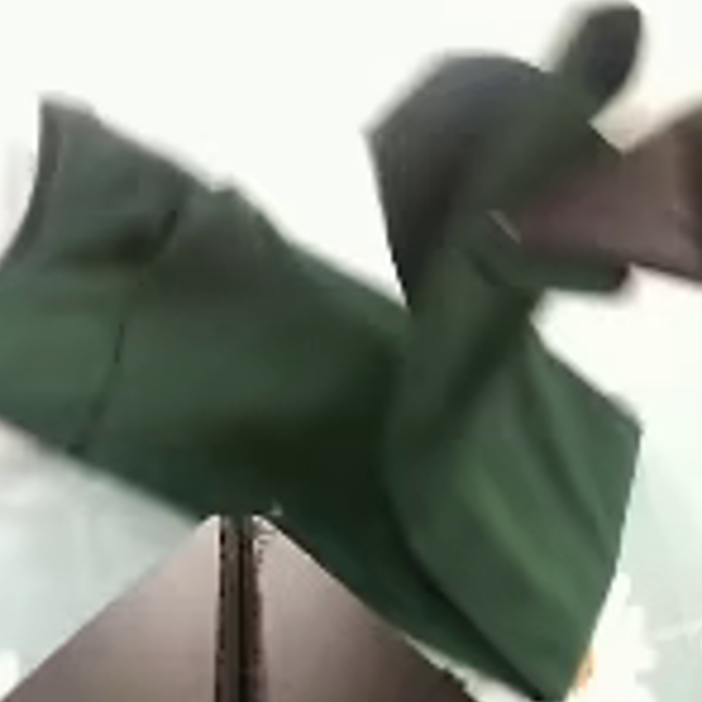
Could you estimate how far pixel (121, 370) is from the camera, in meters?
0.503 m

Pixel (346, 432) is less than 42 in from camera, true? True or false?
true

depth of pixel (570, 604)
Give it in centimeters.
58.0 cm

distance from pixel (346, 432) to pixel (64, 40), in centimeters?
22.9 cm

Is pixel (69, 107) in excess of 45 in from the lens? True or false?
false

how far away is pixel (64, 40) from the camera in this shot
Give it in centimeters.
53.8 cm

